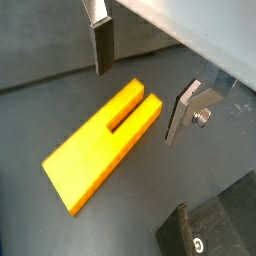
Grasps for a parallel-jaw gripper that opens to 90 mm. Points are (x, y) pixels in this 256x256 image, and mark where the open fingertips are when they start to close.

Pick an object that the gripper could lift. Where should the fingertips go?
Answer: [[85, 118], [125, 179]]

